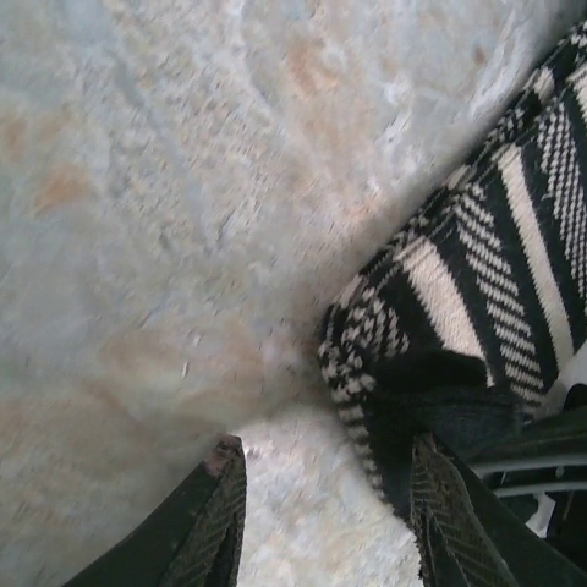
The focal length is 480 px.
To touch the sock at (499, 278), the robot must shift its gripper 46 mm to the right, 18 mm up and 48 mm forward.
